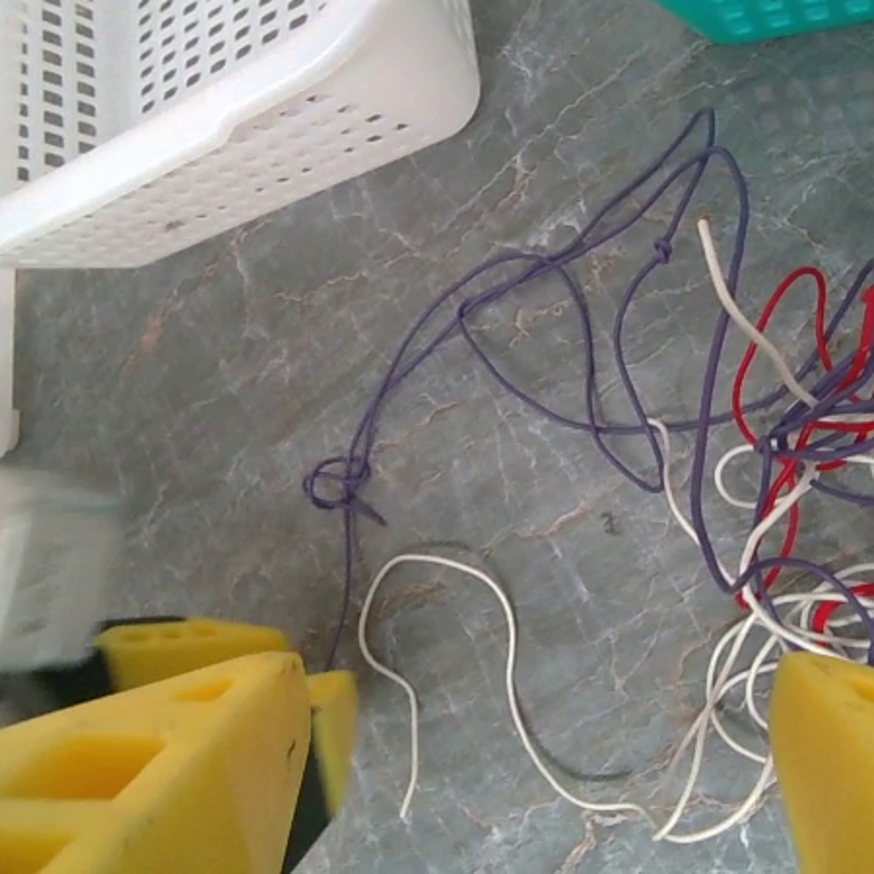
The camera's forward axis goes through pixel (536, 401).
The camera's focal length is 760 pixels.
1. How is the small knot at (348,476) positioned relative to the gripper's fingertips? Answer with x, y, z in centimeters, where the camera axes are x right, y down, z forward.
(-7.1, -0.7, 19.2)
